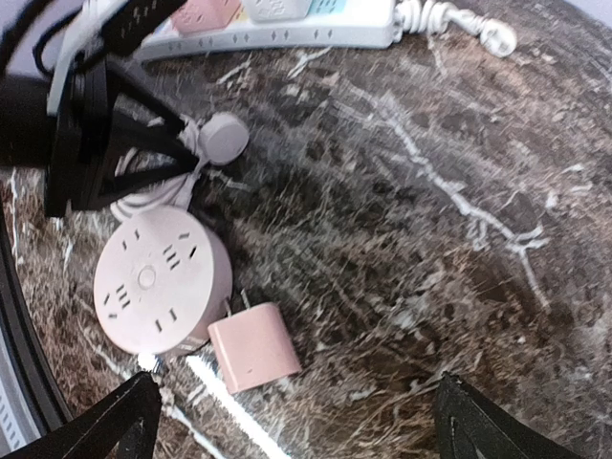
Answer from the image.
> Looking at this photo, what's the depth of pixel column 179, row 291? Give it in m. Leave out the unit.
0.187
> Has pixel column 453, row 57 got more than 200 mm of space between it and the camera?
yes
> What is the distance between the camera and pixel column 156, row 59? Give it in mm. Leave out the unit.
335
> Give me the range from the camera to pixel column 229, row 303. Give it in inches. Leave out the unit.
8.0
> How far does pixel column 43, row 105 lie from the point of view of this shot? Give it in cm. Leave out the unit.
12.8
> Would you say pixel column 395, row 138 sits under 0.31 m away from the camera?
yes
